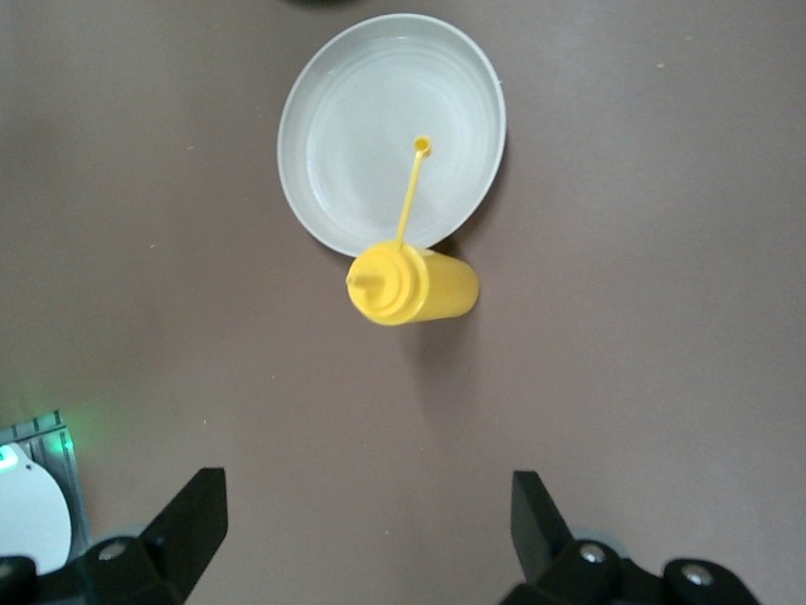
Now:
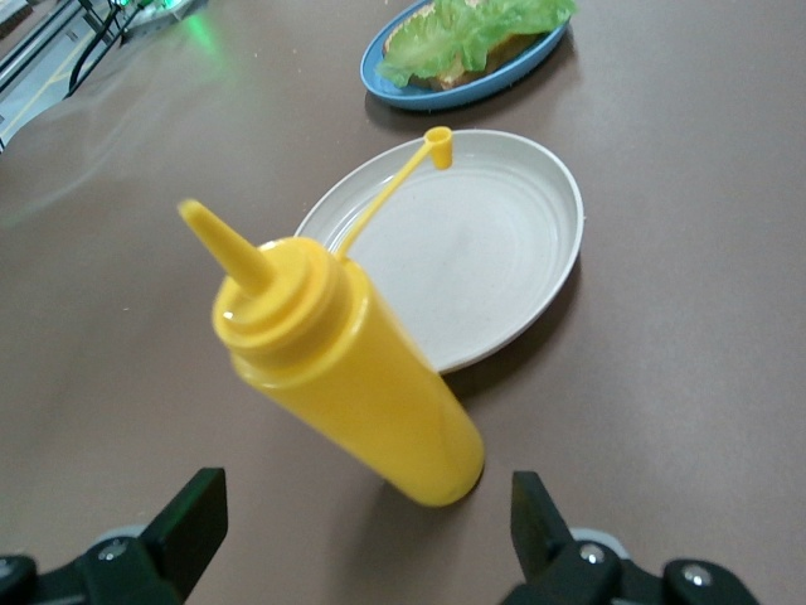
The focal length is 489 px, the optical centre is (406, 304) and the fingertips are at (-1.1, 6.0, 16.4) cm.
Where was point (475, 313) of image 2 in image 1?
[438, 190]
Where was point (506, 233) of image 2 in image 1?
[444, 113]
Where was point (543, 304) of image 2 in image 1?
[490, 182]
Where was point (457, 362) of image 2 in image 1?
[444, 236]
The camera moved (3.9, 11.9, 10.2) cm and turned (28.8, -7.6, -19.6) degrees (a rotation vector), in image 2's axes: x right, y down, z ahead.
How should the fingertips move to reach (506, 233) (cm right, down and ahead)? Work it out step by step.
Same point in image 1: (444, 113)
Lens distortion: small
Corrected for the turn = (444, 113) rotated by (-28.8, 7.6, 19.6) degrees = (526, 396)
Parallax in y = 396 - 233 = 163 px
Pixels from centre = 396 - 304 = 92 px
Depth = (focal length × move down - pixels from centre × move ahead) / parallax = (489 × 11.9 - 92 × 10.2) / 163 = (5819.1 - 938.4) / 163 = 4880.7 / 163 = 29.9 cm
Right of the camera = (x - centre x) × depth / focal length = (506 - 406) × 29.9 / 489 = 6.1 cm
Down from the camera = (y - centre y) × depth / focal length = (233 - 304) × 29.9 / 489 = -4.3 cm
From the fingertips = (right, down, depth) - fingertips = (6.1, -4.3, 29.9) - (-1.1, 6.0, 16.4) = (7.2, -10.3, 13.5) cm
Between the fingers? no
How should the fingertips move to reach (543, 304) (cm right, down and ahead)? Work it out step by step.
Same point in image 1: (490, 182)
Lens distortion: small
Corrected for the turn = (490, 182) rotated by (-28.8, 7.6, 19.6) degrees = (556, 479)
Parallax in y = 479 - 304 = 175 px
Pixels from centre = 479 - 304 = 175 px
Depth = (focal length × move down - pixels from centre × move ahead) / parallax = (489 × 11.9 - 175 × 10.2) / 175 = (5819.1 - 1785) / 175 = 4034.1 / 175 = 23.1 cm
Right of the camera = (x - centre x) × depth / focal length = (543 - 406) × 23.1 / 489 = 6.5 cm
Down from the camera = (y - centre y) × depth / focal length = (304 - 304) × 23.1 / 489 = 0.0 cm
From the fingertips = (right, down, depth) - fingertips = (6.5, 0.0, 23.1) - (-1.1, 6.0, 16.4) = (7.6, -6.0, 6.7) cm
Between the fingers? no
